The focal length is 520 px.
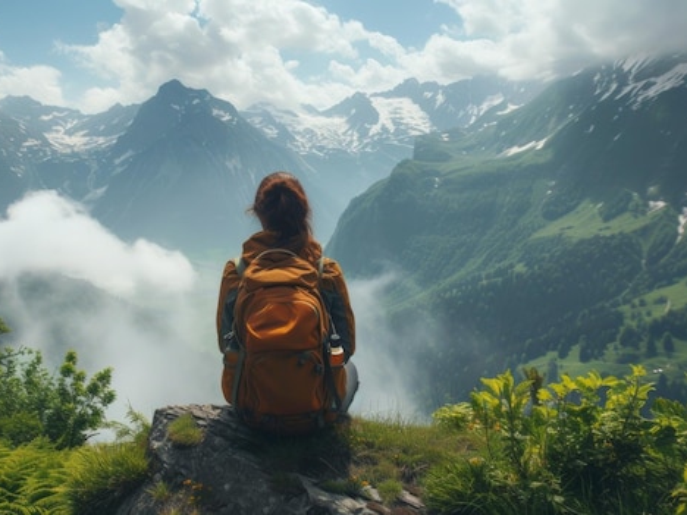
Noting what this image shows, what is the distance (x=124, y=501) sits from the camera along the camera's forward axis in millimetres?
7012

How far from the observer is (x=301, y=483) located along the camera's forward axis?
6530 mm

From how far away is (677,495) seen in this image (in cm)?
482

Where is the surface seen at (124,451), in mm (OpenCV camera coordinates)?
(-3261, 2882, 7446)

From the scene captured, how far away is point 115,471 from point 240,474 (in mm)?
1889

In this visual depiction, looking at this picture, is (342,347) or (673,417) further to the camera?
(342,347)

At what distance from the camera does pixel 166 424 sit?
7.89 meters

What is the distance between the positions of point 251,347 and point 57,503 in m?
3.65

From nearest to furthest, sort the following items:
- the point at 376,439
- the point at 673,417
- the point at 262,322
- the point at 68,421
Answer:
1. the point at 673,417
2. the point at 262,322
3. the point at 376,439
4. the point at 68,421

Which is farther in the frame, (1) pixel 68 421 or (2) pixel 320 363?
(1) pixel 68 421

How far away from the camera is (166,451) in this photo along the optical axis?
728 cm

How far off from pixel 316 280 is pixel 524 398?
2952 millimetres

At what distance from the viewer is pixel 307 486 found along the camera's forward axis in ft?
21.4

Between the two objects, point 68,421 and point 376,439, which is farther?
point 68,421

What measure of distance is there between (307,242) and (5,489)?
18.2 ft

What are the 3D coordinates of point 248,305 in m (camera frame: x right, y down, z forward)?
(-1.24, 0.64, 6.68)

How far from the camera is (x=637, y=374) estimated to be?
17.5ft

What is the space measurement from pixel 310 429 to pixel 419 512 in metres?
1.78

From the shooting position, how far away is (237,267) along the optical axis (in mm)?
7330

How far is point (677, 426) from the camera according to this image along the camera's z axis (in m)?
5.02

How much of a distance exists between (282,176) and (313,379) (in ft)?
10.0

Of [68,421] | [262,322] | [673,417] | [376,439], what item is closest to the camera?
[673,417]

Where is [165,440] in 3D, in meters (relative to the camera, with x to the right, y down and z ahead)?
(-2.65, 2.73, 7.50)
